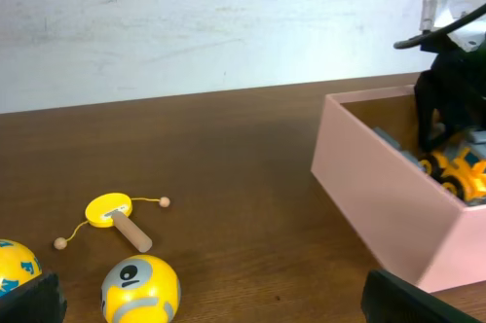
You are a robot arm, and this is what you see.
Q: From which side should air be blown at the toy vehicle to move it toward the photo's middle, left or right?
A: right
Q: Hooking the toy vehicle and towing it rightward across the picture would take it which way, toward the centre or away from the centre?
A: away from the centre
